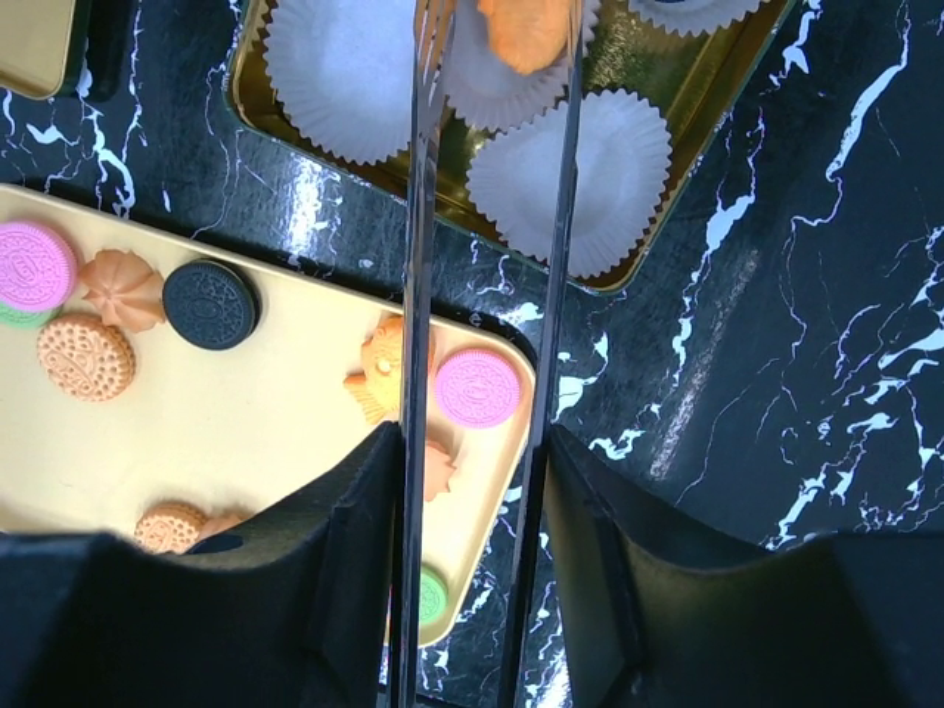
**Where would the orange cookie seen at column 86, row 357 be in the camera's coordinate system (x right, y down, z forward)? Give x, y, z in mm.**
(-207, -1, 302)

